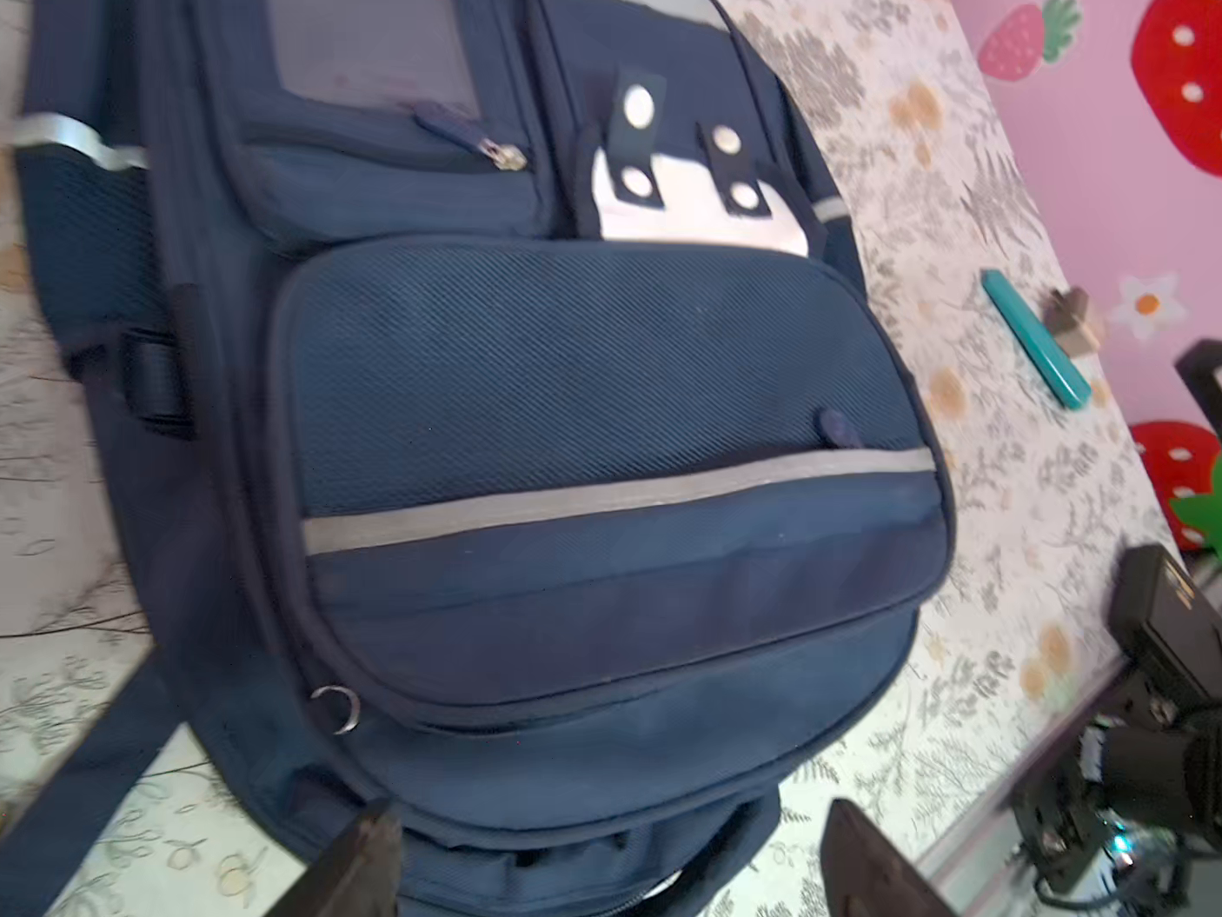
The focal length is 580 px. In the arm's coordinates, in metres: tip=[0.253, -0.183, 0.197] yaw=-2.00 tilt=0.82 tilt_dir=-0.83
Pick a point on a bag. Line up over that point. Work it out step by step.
Bag: at (520, 457)
Where the gripper would land: (504, 768)
Offset right in the image ≈ 0.003 m
Offset up in the image ≈ 0.087 m
Image right, in the arm's axes = (cos(yaw), sin(yaw)) = (cos(-2.00), sin(-2.00)) = (-0.416, -0.909)
Image up, in the arm's axes = (-sin(yaw), cos(yaw)) = (0.909, -0.416)
Move = offset right · image right + offset up · image up = 0.003 · (-0.416, -0.909) + 0.087 · (0.909, -0.416) = (0.078, -0.039) m
Goal = tip + move = (0.253, -0.183) + (0.078, -0.039) = (0.331, -0.222) m
Length of the move = √(0.078² + (-0.039)²) = 0.087 m
Lined up before the move (within 0.02 m)? 0.087 ≥ 0.02, so no
